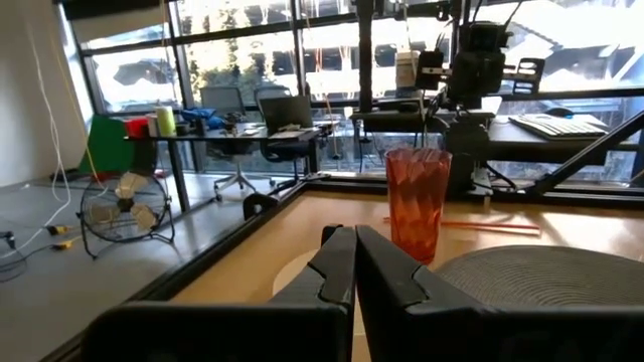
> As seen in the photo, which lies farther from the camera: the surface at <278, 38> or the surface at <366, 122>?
surface at <278, 38>
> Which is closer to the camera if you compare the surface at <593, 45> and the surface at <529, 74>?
surface at <529, 74>
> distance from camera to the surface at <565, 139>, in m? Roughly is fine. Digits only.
0.9
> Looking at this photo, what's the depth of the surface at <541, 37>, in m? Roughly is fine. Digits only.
2.8
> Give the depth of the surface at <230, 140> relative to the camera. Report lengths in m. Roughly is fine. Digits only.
2.3
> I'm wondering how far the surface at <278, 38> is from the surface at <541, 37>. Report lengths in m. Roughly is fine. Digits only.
2.5
